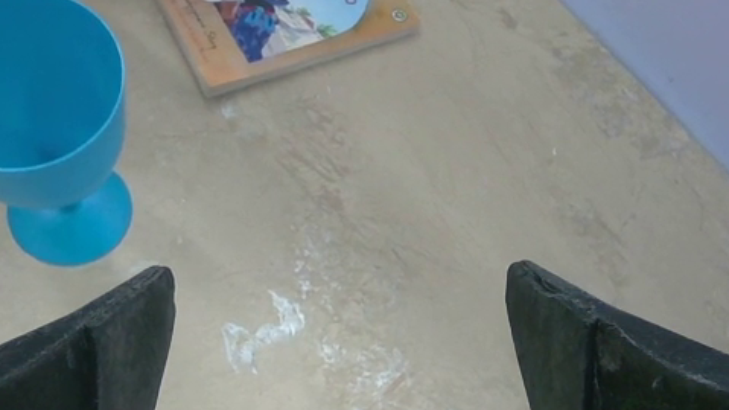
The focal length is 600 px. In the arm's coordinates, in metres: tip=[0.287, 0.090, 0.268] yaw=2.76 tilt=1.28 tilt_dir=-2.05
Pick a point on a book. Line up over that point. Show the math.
Book: pixel (259, 6)
Where the gripper would land: (217, 374)
Offset right in the image ≈ 0.012 m
Offset up in the image ≈ 0.279 m
Image right, in the arm's axes = (cos(yaw), sin(yaw)) = (cos(2.76), sin(2.76)) = (-0.928, 0.372)
Image up, in the arm's axes = (-sin(yaw), cos(yaw)) = (-0.372, -0.928)
Move = offset right * image right + offset up * image up = 0.012 * (-0.928, 0.372) + 0.279 * (-0.372, -0.928) = (-0.115, -0.254) m
Target = tip + move = (0.287, 0.090) + (-0.115, -0.254) = (0.172, -0.164) m
Length of the move = sqrt((-0.115)^2 + (-0.254)^2) = 0.279 m
Lined up before moving (within 0.02 m)? 0.279 >= 0.02, so no
